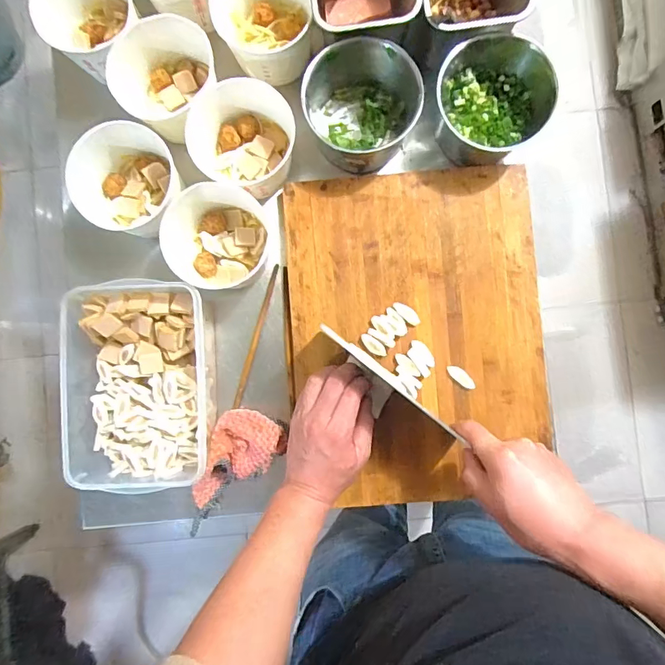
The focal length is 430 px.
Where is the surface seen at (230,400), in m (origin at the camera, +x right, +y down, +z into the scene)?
(-0.132, 0.088, 0.558)

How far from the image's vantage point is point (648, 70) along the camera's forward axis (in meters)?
1.265

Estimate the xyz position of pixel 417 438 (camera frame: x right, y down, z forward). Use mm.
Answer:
(103, 129, 529)

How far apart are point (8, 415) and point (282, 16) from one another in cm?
148.5

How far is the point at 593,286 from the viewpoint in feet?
4.506

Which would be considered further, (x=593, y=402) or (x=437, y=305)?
(x=593, y=402)

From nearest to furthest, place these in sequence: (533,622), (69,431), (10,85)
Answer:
(533,622)
(69,431)
(10,85)

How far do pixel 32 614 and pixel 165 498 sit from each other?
116.4 cm

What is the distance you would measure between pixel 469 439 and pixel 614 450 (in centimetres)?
120.3

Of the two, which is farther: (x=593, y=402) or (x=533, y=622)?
(x=593, y=402)

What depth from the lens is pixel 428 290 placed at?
533mm

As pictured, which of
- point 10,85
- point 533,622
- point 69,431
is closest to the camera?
point 533,622

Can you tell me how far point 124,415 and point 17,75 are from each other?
137.3 centimetres

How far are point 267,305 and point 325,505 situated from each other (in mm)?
251

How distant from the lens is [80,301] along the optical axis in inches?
19.92

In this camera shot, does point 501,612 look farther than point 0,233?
No

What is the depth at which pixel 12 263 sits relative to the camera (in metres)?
1.426

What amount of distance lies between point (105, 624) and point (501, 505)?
5.012ft

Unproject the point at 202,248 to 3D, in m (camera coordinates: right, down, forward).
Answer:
(-0.163, -0.105, 0.543)

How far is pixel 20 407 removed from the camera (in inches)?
56.86

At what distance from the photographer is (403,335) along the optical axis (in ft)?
1.741

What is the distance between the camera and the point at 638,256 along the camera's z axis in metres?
1.363

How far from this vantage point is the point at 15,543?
1.297 metres
